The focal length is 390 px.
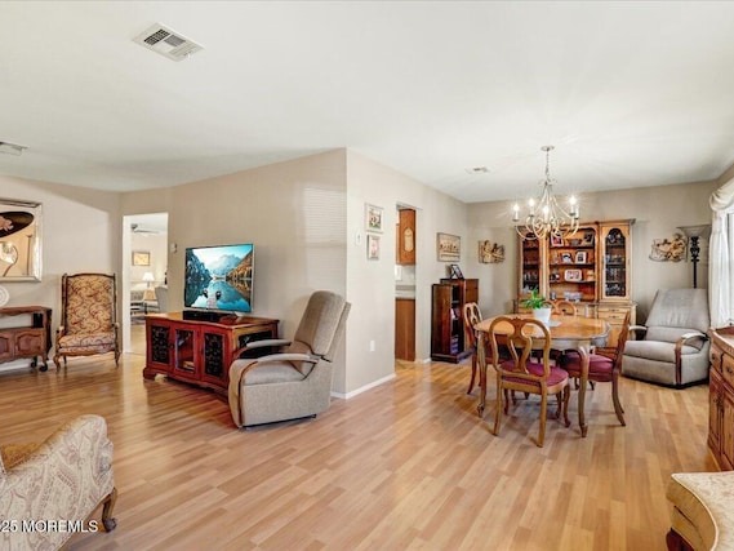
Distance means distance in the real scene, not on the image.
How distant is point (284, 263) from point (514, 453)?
285 centimetres

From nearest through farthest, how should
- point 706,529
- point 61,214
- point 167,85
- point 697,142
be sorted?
point 706,529 < point 167,85 < point 697,142 < point 61,214

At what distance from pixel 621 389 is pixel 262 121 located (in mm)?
4475

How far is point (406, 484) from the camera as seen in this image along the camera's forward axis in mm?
2314

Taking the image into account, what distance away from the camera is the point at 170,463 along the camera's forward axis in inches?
102

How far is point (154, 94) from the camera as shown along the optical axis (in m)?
2.77

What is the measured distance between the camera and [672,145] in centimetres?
358

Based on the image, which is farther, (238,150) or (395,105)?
(238,150)

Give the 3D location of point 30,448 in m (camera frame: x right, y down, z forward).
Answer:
(-1.49, 0.76, 1.79)

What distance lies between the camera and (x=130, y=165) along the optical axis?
4.57m

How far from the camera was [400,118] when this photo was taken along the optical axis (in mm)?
3086

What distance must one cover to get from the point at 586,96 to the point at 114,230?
640 centimetres

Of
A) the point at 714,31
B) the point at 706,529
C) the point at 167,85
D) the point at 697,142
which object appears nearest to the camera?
the point at 706,529

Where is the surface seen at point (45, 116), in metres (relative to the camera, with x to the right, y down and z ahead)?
(-2.54, -1.26, 3.21)

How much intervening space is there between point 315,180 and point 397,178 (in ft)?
3.68

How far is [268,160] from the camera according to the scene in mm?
4295

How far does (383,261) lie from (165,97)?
100.0 inches

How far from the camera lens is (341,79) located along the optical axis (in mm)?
2497

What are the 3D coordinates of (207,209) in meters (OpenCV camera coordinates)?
(-2.05, -0.84, 5.12)

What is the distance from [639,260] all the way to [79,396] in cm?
698

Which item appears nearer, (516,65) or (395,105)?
(516,65)

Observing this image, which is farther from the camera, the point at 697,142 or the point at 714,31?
the point at 697,142

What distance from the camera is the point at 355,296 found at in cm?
402
